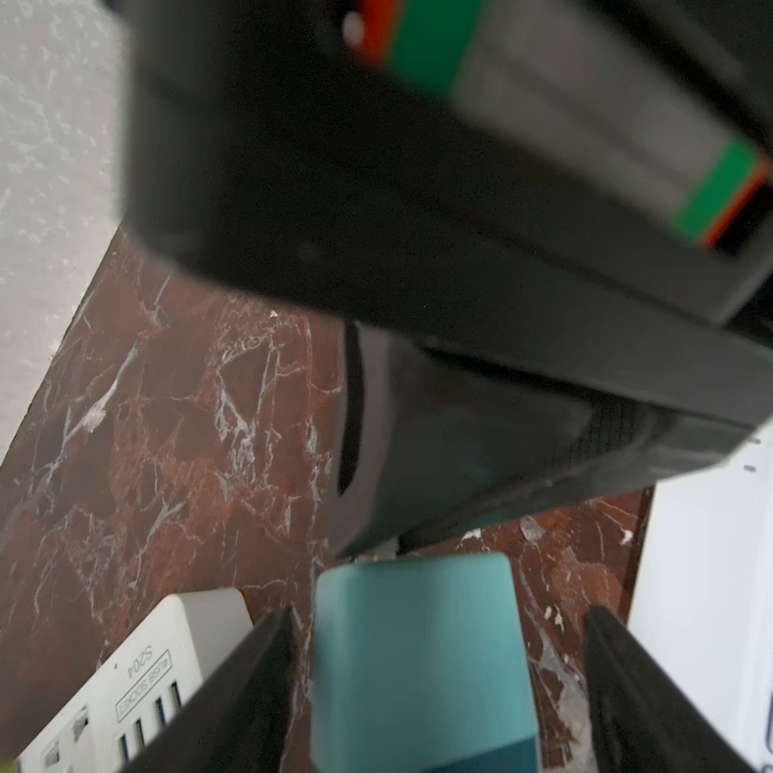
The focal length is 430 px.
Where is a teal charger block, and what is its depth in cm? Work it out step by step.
Position in the image: (420, 699)
Edge pixels: (314, 663), (526, 663)
Size in the image = 526 - 314 = 212 px
Real size: about 4.3 cm
Distance from the camera = focal length * real size / size in the image = 430 * 4.3 / 212 = 8.7 cm
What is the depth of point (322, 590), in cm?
8.7
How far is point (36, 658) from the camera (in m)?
0.255
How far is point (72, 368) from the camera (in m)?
0.342
